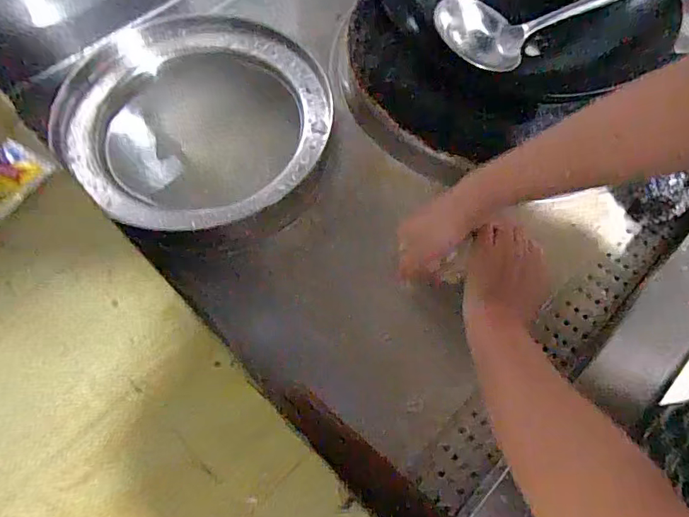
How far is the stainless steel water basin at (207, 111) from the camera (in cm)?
55.6
